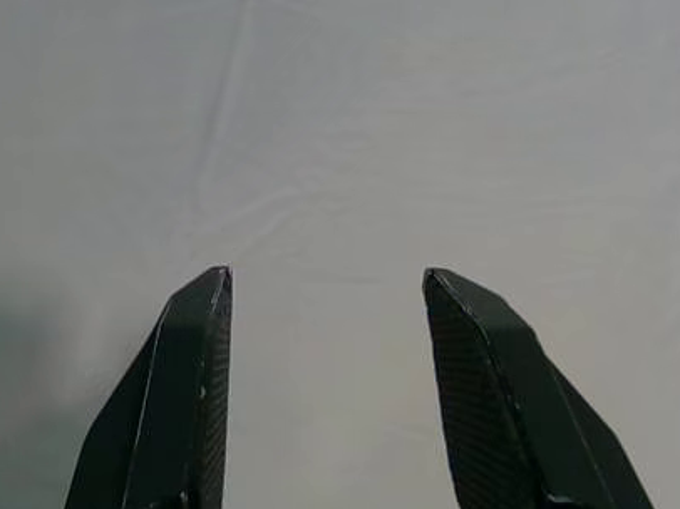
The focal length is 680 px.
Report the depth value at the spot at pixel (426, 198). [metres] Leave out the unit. 0.358
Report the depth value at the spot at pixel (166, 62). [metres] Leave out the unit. 0.385
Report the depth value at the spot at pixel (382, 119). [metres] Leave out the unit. 0.379
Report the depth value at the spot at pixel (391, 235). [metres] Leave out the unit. 0.346
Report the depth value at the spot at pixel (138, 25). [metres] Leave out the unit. 0.398
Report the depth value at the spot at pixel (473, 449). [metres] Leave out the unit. 0.088
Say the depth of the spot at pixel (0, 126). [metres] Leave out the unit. 0.355
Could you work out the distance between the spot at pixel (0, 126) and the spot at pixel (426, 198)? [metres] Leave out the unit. 0.237
